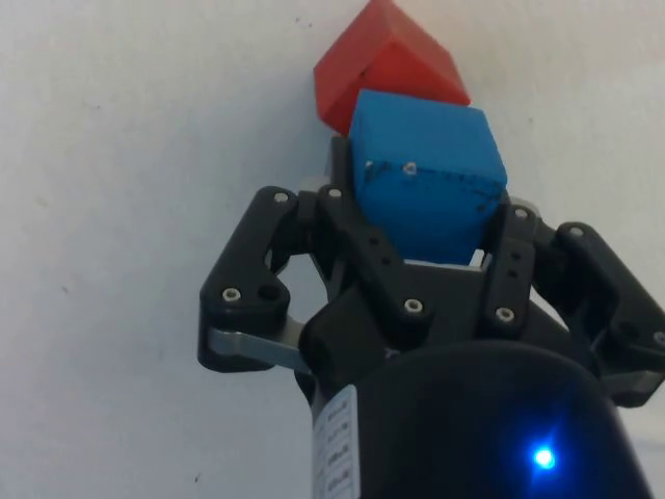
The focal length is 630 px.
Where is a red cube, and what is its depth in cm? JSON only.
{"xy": [386, 61], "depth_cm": 26.4}
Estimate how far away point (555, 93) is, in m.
0.337
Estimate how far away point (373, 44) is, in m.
0.270
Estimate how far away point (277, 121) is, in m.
0.338
